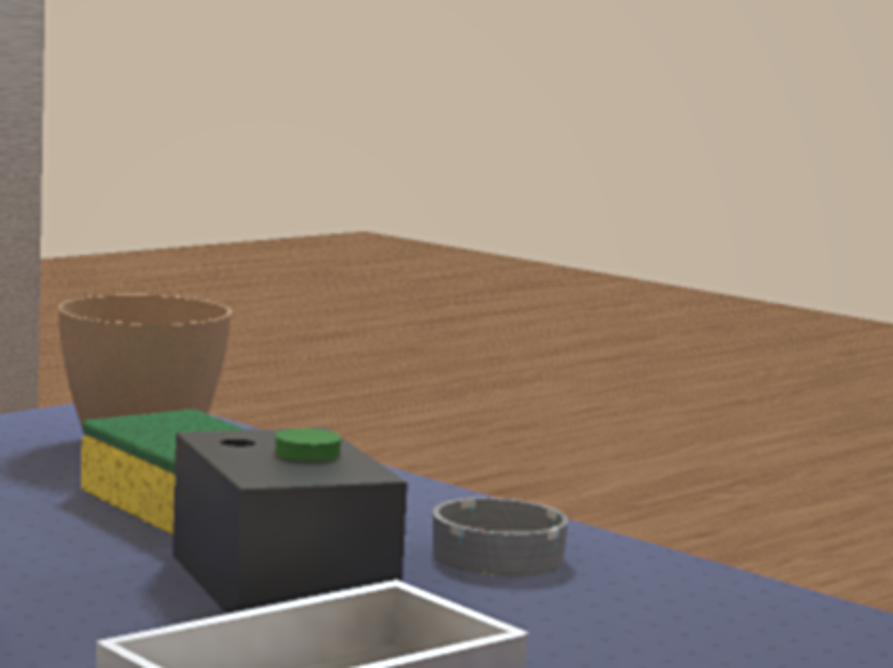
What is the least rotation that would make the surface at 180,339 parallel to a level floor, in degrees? 86 deg
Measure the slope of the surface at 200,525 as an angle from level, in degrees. 90 deg
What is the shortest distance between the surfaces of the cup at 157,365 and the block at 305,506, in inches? 5.5 inches
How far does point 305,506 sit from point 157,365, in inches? 9.1 inches
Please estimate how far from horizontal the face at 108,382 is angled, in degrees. 78 deg
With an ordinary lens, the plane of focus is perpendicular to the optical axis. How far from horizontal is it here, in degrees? 80 deg
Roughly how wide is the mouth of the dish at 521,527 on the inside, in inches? 2.0 inches
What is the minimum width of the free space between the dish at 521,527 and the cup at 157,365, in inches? 6.6 inches
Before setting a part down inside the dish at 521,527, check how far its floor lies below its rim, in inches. 0.5 inches
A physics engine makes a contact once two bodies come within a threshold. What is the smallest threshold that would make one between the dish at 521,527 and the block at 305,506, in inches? 1.6 inches
